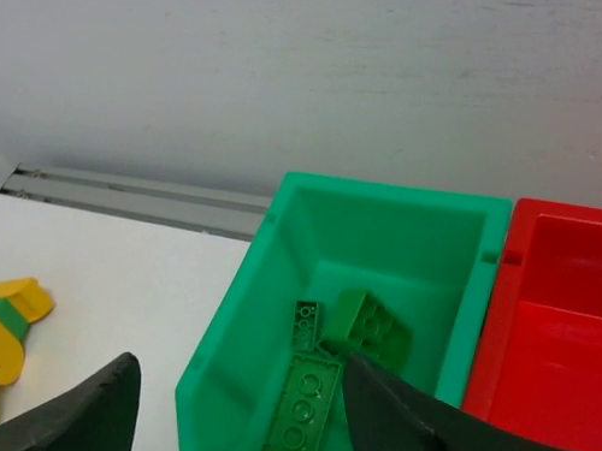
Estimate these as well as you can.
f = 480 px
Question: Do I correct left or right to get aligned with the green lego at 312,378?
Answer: right

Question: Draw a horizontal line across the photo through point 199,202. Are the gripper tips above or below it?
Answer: below

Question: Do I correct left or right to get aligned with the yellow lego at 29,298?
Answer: left

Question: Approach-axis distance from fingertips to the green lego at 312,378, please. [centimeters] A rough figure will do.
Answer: 7 centimeters

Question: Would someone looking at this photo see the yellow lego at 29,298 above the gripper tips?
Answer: yes

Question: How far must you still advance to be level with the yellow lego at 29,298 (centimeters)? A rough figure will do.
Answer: 16 centimeters

